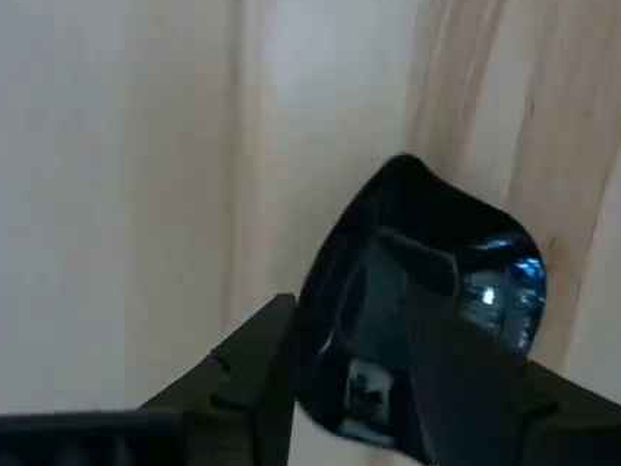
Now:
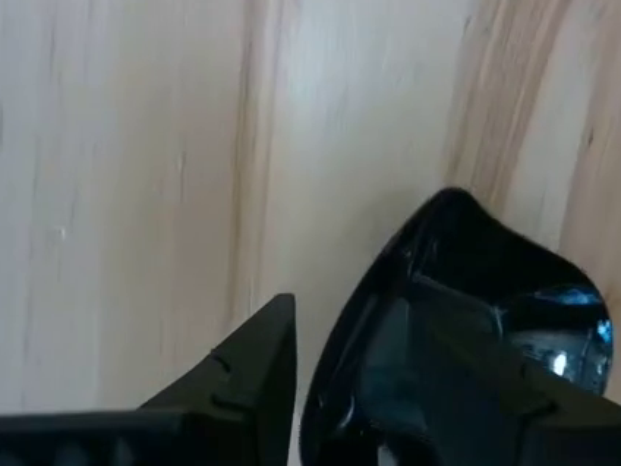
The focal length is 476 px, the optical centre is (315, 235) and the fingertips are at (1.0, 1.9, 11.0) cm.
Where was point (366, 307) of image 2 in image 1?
[339, 247]
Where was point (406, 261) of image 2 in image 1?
[371, 214]
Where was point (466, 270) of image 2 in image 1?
[420, 223]
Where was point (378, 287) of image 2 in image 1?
[349, 230]
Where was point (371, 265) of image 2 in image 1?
[341, 223]
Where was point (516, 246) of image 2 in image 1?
[466, 204]
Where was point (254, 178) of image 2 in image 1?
[245, 159]
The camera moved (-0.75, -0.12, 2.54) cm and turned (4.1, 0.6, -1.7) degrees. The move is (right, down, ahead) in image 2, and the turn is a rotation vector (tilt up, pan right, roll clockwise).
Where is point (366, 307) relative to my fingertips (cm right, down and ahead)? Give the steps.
Match in image 1: (339, 247)
Lens distortion: small
Corrected for the turn = (339, 247) rotated by (-4.1, -0.6, 1.7) degrees = (333, 282)
Disparity in x = 333 - 366 = -33 px
Pixels from centre = 333 - 315 = 18 px
Depth = (focal length * move right - pixels from centre * move ahead) / disparity = (476 * (-0.75) - 18 * 2.54) / (-33) = (-357 - 45.72) / (-33) = -402.72 / (-33) = 12.2 cm
Right of the camera = (x - centre x) * depth / focal length = (366 - 315) * 12.2 / 476 = 1.3 cm
Down from the camera = (y - centre y) * depth / focal length = (307 - 235) * 12.2 / 476 = 1.8 cm
From the fingertips = (right, down, depth) - fingertips = (1.3, 1.8, 12.2) - (1.0, 1.9, 11.0) = (0.3, -0.1, 1.2) cm
Would closing now pinch that exact spot? maybe
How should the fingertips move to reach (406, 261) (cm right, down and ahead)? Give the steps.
Match in image 1: (371, 214)
Lens distortion: small
Corrected for the turn = (371, 214) rotated by (-4.1, -0.6, 1.7) degrees = (366, 250)
Disparity in x = 366 - 406 = -40 px
Pixels from centre = 366 - 315 = 51 px
Depth = (focal length * move right - pixels from centre * move ahead) / disparity = (476 * (-0.75) - 51 * 2.54) / (-40) = (-357 - 129.54) / (-40) = -486.54 / (-40) = 12.2 cm
Right of the camera = (x - centre x) * depth / focal length = (406 - 315) * 12.2 / 476 = 2.3 cm
Down from the camera = (y - centre y) * depth / focal length = (261 - 235) * 12.2 / 476 = 0.7 cm
From the fingertips = (right, down, depth) - fingertips = (2.3, 0.7, 12.2) - (1.0, 1.9, 11.0) = (1.3, -1.2, 1.2) cm
Would closing now pinch that exact spot? no
